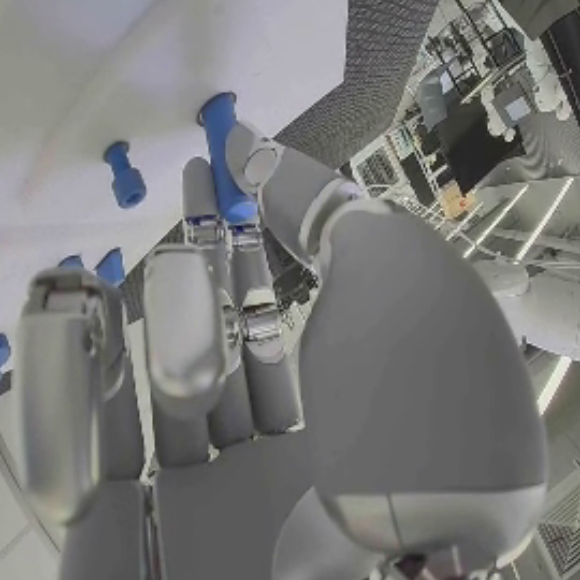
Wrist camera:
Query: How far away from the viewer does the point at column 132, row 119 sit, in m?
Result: The point at column 132, row 119 sits about 0.097 metres away.
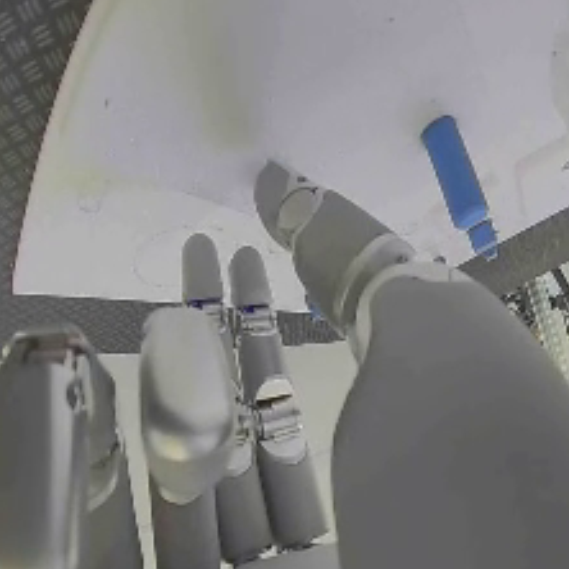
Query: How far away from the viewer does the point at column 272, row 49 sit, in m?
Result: The point at column 272, row 49 sits about 0.107 metres away.
